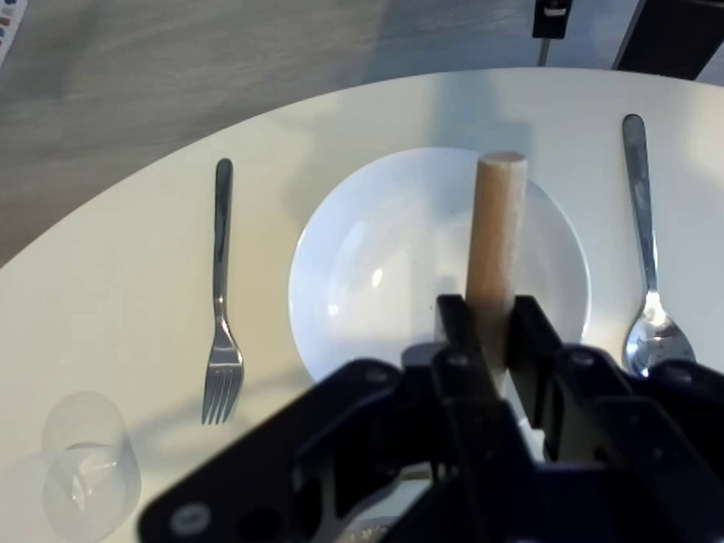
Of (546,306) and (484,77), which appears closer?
(546,306)

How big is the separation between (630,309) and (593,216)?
0.07 meters

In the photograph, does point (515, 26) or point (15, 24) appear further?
point (15, 24)

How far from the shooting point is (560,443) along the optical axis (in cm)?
12.4

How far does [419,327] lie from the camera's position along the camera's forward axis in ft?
1.24

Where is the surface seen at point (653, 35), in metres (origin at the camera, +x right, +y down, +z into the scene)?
(0.282, -0.229, 0.552)

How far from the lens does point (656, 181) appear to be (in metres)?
0.37

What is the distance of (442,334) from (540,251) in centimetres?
22.8

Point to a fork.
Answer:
(223, 302)

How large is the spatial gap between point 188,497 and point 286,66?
1293mm

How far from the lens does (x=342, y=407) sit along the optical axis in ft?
0.36

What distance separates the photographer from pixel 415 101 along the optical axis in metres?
0.42

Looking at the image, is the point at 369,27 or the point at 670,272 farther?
the point at 369,27

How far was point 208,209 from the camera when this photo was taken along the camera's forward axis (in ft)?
1.45

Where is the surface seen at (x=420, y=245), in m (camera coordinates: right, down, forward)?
(0.039, -0.018, 0.384)

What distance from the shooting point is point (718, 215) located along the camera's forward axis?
0.36 m

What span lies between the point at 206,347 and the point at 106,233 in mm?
124

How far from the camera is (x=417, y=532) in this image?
0.272ft
